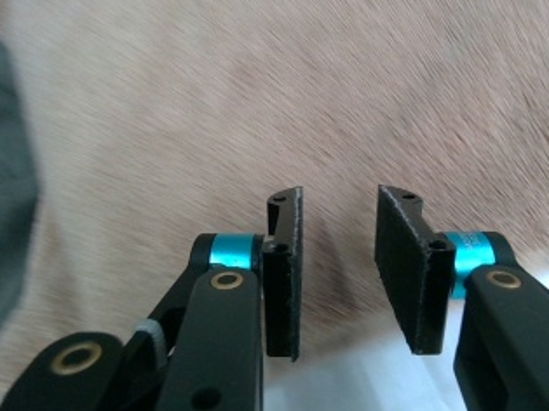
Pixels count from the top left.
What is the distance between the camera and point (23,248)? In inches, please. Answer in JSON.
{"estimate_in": 8.7}
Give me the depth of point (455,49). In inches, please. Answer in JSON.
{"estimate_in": 6.3}
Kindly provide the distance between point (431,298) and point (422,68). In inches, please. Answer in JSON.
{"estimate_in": 4.8}
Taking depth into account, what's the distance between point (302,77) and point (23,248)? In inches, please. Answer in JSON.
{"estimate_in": 7.1}
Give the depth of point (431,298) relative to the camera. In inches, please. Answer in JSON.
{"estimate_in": 3.0}
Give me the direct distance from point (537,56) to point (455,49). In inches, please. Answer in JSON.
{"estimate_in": 1.3}
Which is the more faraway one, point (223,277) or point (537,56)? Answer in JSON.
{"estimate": "point (537,56)"}
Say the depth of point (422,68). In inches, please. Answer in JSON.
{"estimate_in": 6.4}
